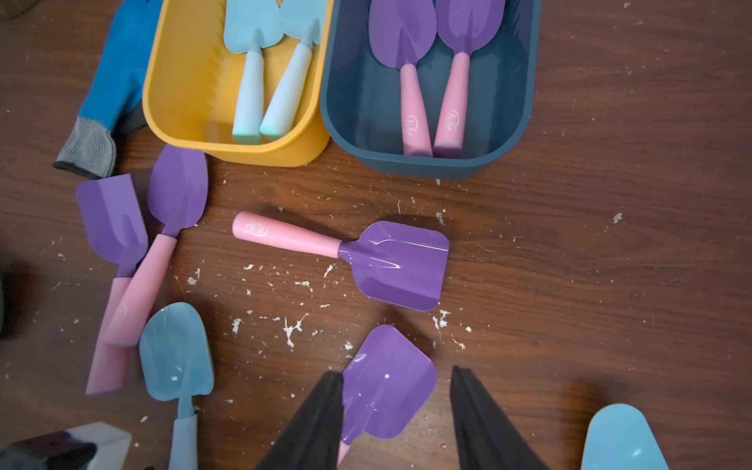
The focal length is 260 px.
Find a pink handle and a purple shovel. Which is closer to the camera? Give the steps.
Pink handle: at (257, 229), depth: about 25.4 cm
Purple shovel: at (178, 181), depth: about 29.7 cm
Comparison: 25.4 < 29.7
Closer to the camera: pink handle
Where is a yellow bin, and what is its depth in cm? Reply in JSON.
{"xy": [194, 74], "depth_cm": 27.9}
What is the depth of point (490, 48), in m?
0.278
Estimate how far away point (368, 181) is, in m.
0.280
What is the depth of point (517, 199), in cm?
26.0
